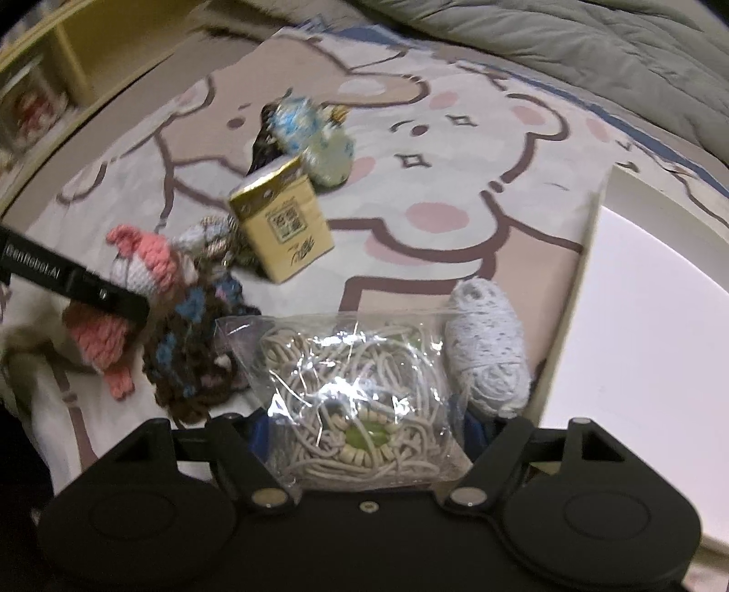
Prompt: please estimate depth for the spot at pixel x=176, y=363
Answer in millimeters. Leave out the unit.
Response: 167

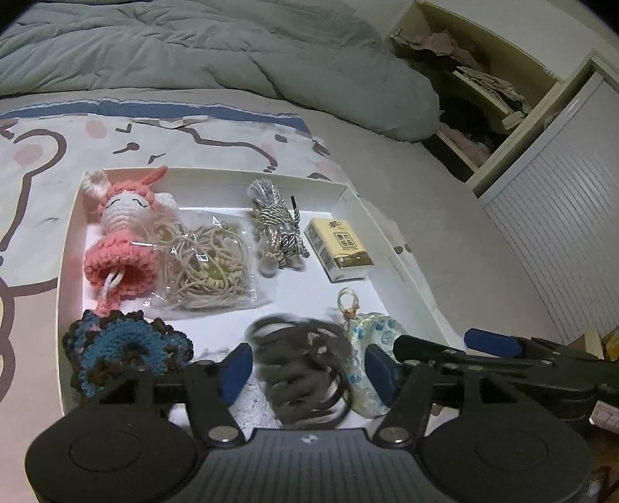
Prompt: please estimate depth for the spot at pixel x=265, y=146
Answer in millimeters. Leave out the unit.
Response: 409

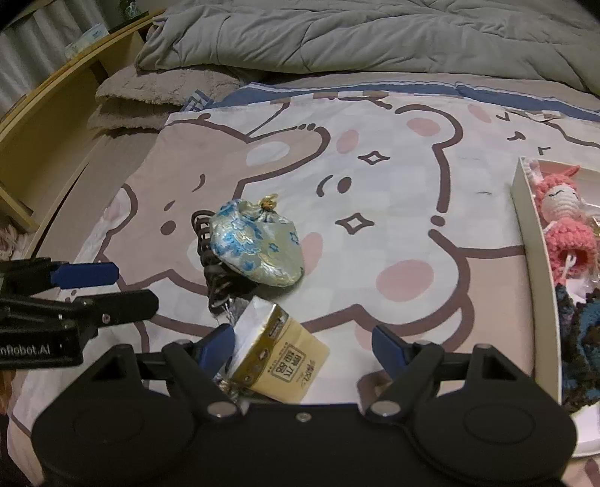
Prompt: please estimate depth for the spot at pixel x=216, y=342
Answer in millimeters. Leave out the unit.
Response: 112

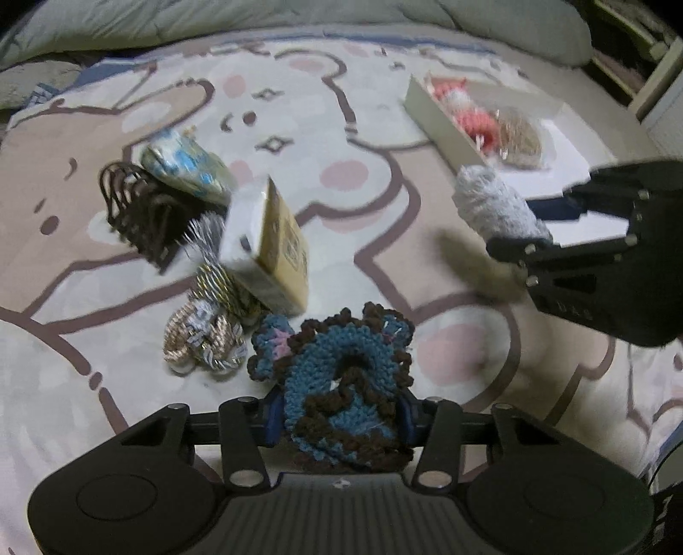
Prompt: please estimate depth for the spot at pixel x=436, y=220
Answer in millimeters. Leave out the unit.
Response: 257

